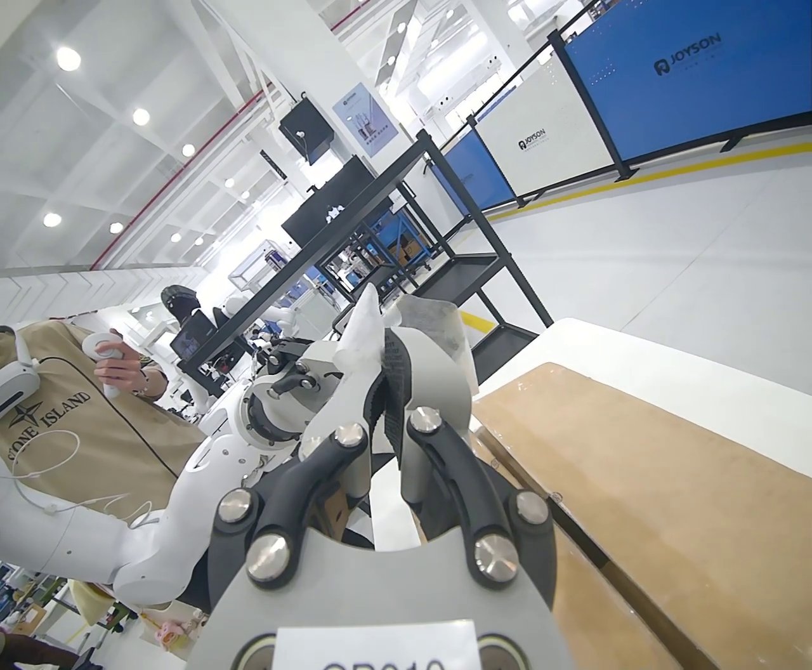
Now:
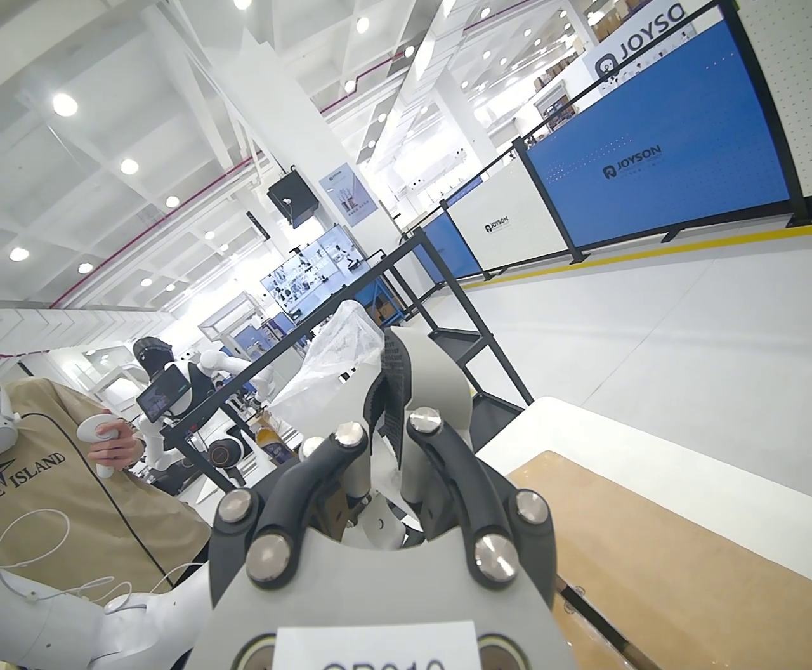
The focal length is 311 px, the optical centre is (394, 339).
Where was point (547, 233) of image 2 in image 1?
[590, 145]
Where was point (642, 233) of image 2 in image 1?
[700, 141]
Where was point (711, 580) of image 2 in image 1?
[721, 494]
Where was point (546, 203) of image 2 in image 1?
[588, 111]
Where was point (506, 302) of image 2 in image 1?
[541, 229]
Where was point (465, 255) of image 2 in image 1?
[496, 180]
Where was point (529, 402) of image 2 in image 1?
[548, 325]
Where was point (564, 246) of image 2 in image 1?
[610, 160]
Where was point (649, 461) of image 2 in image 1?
[673, 378]
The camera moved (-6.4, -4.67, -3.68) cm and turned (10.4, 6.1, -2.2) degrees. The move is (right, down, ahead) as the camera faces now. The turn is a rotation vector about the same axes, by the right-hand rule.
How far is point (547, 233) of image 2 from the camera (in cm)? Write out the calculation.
Match in image 1: (590, 145)
Lens distortion: too large to triangulate
Estimated depth ≈ 270.7 cm
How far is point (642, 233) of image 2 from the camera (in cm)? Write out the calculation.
Match in image 1: (700, 141)
Lens distortion: too large to triangulate
Estimated depth ≈ 210.6 cm
